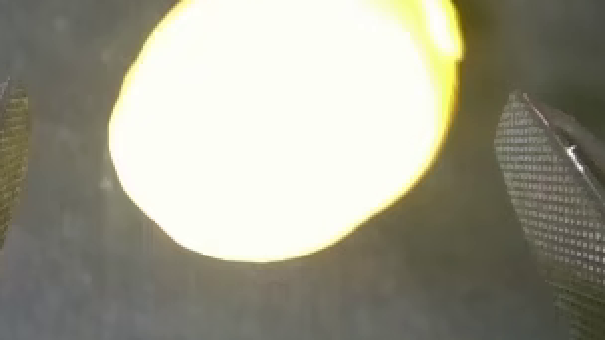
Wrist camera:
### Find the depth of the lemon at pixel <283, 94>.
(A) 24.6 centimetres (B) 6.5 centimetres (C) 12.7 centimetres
C

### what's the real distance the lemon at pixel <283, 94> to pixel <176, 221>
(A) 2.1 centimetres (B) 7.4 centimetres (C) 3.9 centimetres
C

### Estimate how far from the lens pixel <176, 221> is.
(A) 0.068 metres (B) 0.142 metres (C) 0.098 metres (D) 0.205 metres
B

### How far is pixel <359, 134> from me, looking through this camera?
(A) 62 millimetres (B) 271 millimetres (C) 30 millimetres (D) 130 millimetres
D

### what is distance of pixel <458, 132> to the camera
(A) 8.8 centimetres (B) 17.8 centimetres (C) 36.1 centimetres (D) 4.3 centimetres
B

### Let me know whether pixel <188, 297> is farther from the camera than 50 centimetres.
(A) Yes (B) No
B

